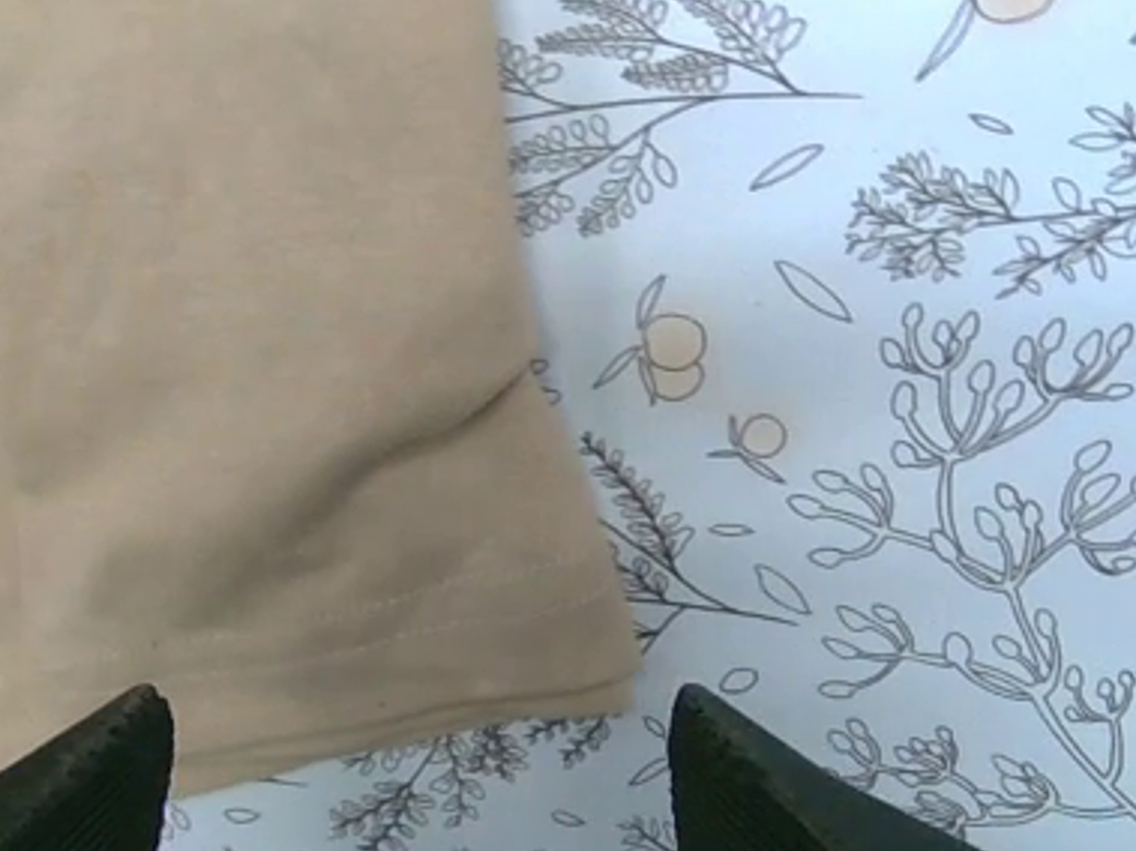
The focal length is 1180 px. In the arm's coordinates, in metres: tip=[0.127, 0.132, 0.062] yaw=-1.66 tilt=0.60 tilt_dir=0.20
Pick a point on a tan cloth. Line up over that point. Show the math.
Tan cloth: at (1, 325)
Where the gripper would land: (476, 593)
Gap right in the picture ≈ -0.083 m
Gap up in the picture ≈ 0.042 m
Picture right, in the arm's axes = (cos(yaw), sin(yaw)) = (cos(-1.66), sin(-1.66)) = (-0.089, -0.996)
Picture up, in the arm's axes = (-sin(yaw), cos(yaw)) = (0.996, -0.089)
Move = gap right × picture right + gap up × picture up = -0.083 × (-0.089, -0.996) + 0.042 × (0.996, -0.089) = (0.049, 0.079) m
Target = tip + move = (0.127, 0.132) + (0.049, 0.079) = (0.176, 0.211) m
Length of the move = √(0.049² + 0.079²) = 0.093 m
Lined up already (within 0.02 m)? 0.093 ≥ 0.02, so no
